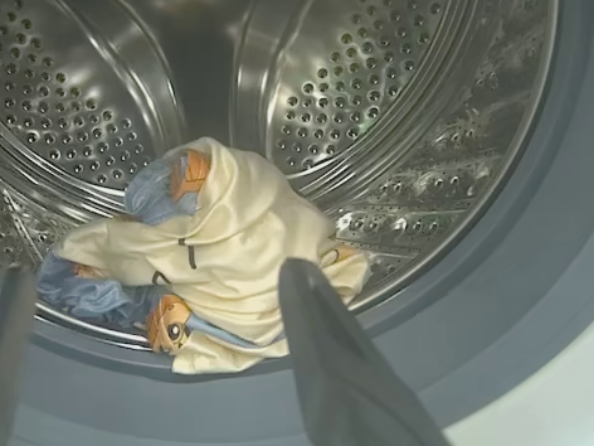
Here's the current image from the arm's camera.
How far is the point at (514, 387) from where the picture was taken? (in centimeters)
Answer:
28.3
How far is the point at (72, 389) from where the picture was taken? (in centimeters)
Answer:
27.6
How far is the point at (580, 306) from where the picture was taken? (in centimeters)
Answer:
25.7
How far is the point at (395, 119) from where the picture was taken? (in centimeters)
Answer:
59.0
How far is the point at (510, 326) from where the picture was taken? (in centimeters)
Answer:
26.4
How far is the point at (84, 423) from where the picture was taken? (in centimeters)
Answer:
26.6
